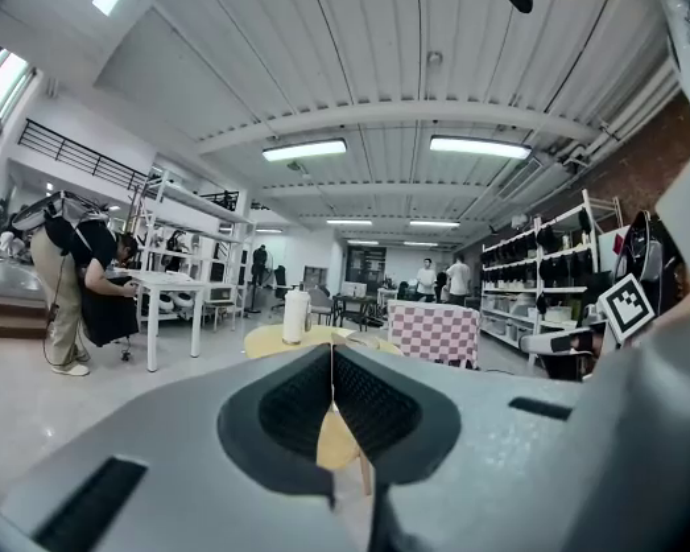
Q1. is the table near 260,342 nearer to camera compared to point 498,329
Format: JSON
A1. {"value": true}

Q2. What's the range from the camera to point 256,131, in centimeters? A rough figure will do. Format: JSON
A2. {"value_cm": 205}

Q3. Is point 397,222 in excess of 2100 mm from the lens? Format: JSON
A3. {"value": true}

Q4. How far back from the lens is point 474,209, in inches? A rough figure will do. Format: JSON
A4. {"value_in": 158}

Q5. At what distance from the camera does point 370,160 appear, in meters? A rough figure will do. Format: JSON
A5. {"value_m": 2.89}

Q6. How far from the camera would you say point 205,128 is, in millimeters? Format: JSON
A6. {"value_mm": 2038}

